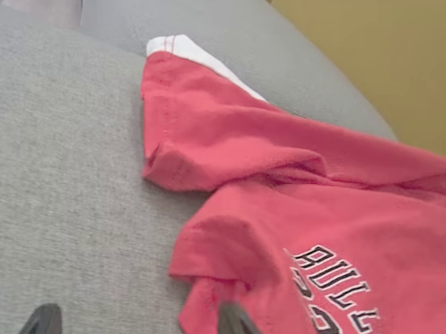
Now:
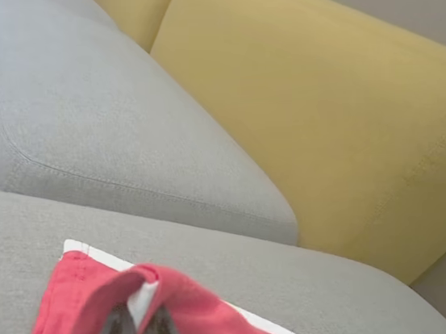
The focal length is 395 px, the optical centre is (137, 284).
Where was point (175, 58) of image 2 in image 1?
[296, 8]
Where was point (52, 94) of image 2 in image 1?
[179, 7]
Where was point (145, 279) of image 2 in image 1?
moved
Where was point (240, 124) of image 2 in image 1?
[358, 70]
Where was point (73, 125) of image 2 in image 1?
[197, 31]
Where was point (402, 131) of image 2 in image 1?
out of view
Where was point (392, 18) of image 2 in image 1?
out of view
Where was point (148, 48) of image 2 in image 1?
out of view
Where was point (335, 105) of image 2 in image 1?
out of view
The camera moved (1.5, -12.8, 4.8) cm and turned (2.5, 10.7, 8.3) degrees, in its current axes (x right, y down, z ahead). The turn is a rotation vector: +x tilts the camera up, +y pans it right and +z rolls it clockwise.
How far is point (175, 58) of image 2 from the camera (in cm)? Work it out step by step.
Match in image 1: (296, 8)
Lens distortion: too large to triangulate
Depth ~ 125.8 cm
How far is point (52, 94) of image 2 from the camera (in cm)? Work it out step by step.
Match in image 1: (179, 7)
Lens distortion: too large to triangulate
Depth ~ 59.0 cm
